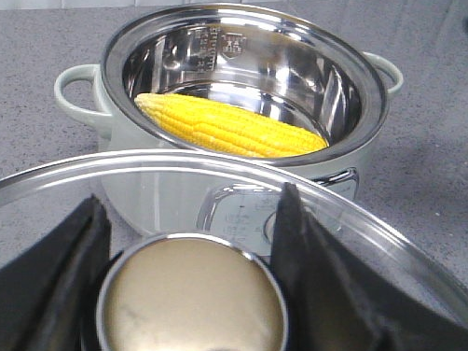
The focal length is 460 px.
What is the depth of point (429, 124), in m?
0.582
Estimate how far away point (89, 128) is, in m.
0.511
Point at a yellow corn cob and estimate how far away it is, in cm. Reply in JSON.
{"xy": [215, 125], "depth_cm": 39.5}
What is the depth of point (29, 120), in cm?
51.1
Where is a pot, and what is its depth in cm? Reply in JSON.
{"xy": [266, 62], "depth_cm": 47.5}
